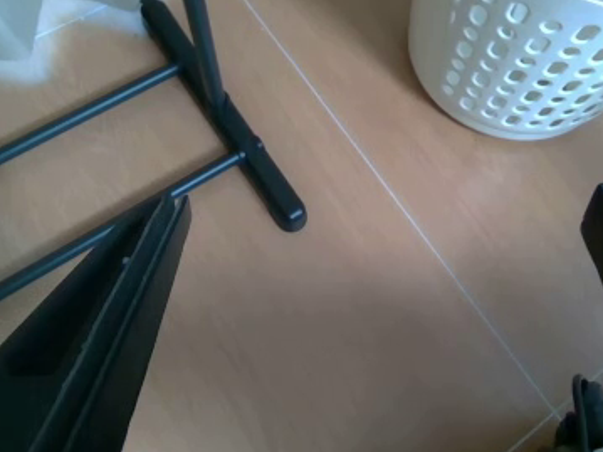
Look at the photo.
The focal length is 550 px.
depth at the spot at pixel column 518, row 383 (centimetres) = 65.5
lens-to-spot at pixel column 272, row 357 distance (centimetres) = 66.8
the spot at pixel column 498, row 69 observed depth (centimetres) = 58.8
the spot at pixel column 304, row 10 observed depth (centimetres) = 82.9
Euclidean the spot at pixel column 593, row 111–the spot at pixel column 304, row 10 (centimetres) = 43.5
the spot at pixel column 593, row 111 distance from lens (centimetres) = 67.0
